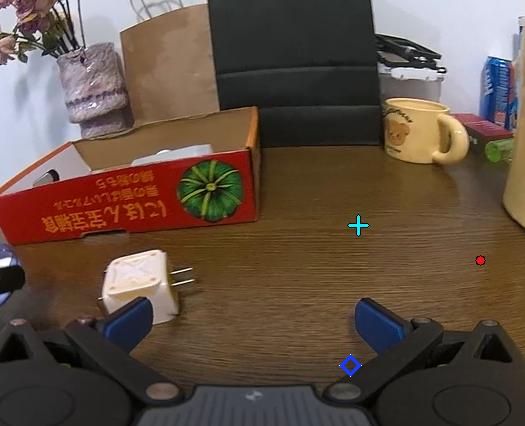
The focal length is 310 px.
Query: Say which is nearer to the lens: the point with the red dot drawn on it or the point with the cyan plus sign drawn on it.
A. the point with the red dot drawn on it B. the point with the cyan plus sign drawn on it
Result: A
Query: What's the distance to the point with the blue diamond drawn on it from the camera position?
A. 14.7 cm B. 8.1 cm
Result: A
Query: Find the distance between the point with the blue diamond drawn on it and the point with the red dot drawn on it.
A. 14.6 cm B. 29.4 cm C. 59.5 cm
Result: A
